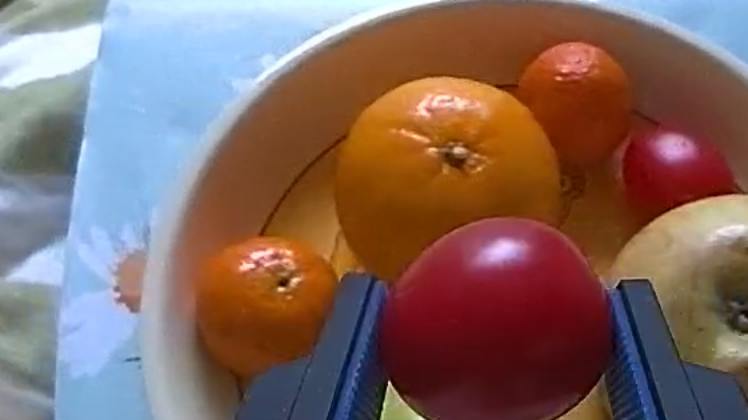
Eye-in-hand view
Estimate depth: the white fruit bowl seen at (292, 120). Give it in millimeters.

Roughly 232 mm

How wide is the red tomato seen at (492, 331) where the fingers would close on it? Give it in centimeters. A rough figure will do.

Roughly 3 cm

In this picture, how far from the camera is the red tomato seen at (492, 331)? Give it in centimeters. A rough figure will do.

Roughly 10 cm

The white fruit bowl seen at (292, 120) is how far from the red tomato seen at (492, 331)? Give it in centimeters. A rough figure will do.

Roughly 14 cm

